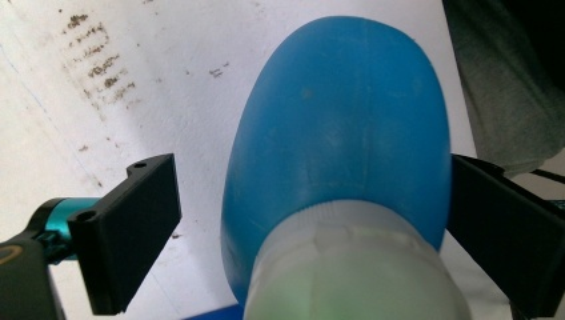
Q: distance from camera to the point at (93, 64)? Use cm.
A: 21.4
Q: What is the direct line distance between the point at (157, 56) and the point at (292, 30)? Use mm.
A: 100
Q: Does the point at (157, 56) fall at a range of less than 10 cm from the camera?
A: No
